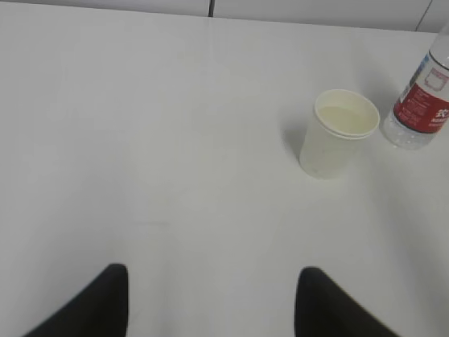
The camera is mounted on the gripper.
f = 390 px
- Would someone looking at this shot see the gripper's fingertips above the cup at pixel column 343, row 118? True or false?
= False
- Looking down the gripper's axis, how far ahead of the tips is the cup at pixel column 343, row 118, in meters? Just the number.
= 0.308
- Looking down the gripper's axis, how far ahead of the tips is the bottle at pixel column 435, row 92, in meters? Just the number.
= 0.334
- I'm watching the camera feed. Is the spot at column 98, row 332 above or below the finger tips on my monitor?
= Below
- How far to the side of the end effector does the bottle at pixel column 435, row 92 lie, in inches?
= 9.4 right
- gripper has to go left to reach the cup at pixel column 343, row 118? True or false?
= False
